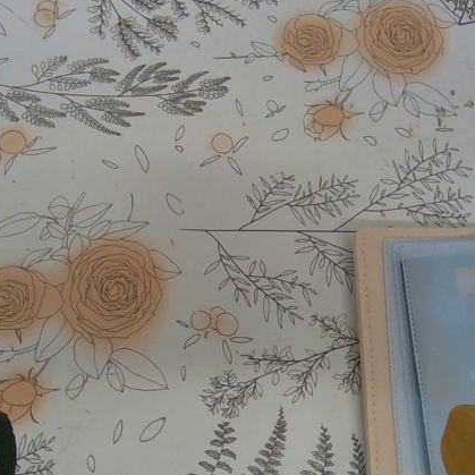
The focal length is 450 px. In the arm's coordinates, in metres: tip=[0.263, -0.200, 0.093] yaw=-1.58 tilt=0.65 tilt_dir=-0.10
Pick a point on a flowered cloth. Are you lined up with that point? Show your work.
Flowered cloth: at (110, 162)
Where the gripper would land if it went straight down: (214, 396)
Offset right in the image: about -0.043 m
Offset up in the image: about 0.098 m
Image right, in the arm's axes = (cos(yaw), sin(yaw)) = (cos(-1.58), sin(-1.58)) = (-0.009, -1.000)
Image up, in the arm's axes = (-sin(yaw), cos(yaw)) = (1.000, -0.009)
Move = offset right * image right + offset up * image up = -0.043 * (-0.009, -1.000) + 0.098 * (1.000, -0.009) = (0.098, 0.042) m
New position = tip + move = (0.263, -0.200) + (0.098, 0.042) = (0.361, -0.158) m
Length of the move = sqrt(0.098^2 + 0.042^2) = 0.107 m
Lined up (within 0.02 m)? 0.107 >= 0.02, so no
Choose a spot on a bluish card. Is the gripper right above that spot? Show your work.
Bluish card: at (466, 321)
Where the gripper would land if it went straight down: (214, 396)
Offset right in the image: about 0.106 m
Offset up in the image: about 0.028 m
Image right, in the arm's axes = (cos(yaw), sin(yaw)) = (cos(-1.58), sin(-1.58)) = (-0.009, -1.000)
Image up, in the arm's axes = (-sin(yaw), cos(yaw)) = (1.000, -0.009)
Move = offset right * image right + offset up * image up = 0.106 * (-0.009, -1.000) + 0.028 * (1.000, -0.009) = (0.027, -0.106) m
New position = tip + move = (0.263, -0.200) + (0.027, -0.106) = (0.290, -0.306) m
Length of the move = sqrt(0.027^2 + (-0.106)^2) = 0.109 m
Lined up (within 0.02 m)? 0.109 >= 0.02, so no
